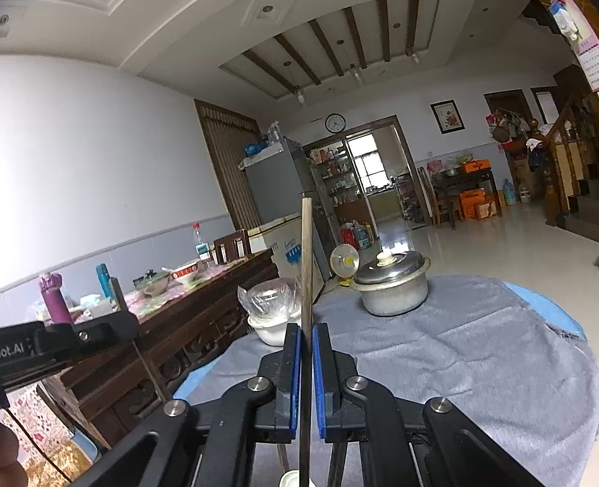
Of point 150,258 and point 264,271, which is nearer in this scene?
point 264,271

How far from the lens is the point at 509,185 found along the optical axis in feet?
11.637

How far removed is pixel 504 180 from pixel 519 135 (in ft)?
3.363

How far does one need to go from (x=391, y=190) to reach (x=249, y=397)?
5.143m

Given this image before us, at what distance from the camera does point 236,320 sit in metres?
0.864

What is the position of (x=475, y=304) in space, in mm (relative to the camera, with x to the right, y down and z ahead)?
(396, 131, 502)

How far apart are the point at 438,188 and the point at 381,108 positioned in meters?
1.709

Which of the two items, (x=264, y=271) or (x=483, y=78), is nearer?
(x=264, y=271)

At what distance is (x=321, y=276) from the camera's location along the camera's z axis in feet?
9.809

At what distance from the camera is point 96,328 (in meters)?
0.109

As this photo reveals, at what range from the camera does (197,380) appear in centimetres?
58.1

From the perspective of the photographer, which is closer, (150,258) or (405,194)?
(150,258)

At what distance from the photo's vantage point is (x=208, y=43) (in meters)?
1.895

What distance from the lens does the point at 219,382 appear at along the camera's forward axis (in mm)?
556

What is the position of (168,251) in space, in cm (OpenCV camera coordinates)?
(-99.1, 4.8, 188.6)

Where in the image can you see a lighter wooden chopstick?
(306,258)

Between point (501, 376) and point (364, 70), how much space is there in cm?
440.1

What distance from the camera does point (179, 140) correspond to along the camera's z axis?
230.8 centimetres
